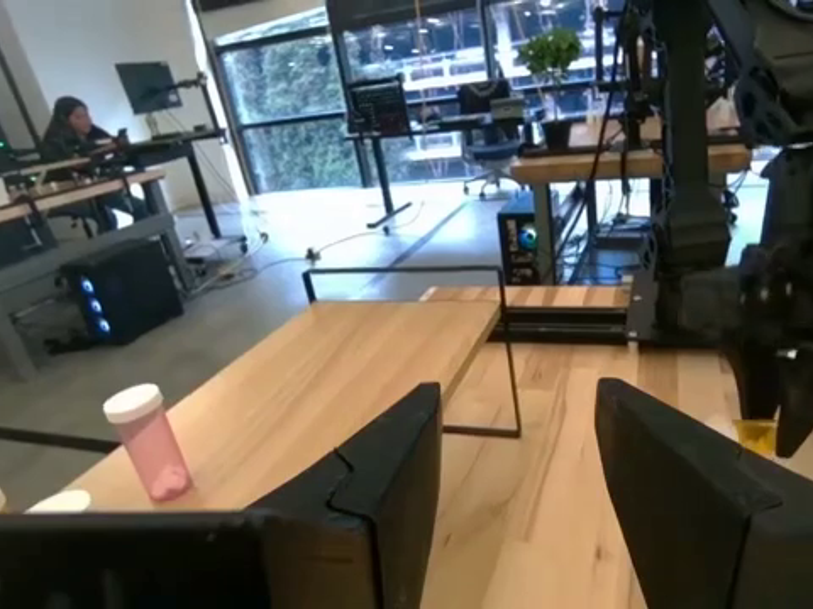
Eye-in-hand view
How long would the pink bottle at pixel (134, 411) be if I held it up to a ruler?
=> roughly 6.5 cm
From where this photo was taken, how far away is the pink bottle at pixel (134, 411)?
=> roughly 27.9 cm
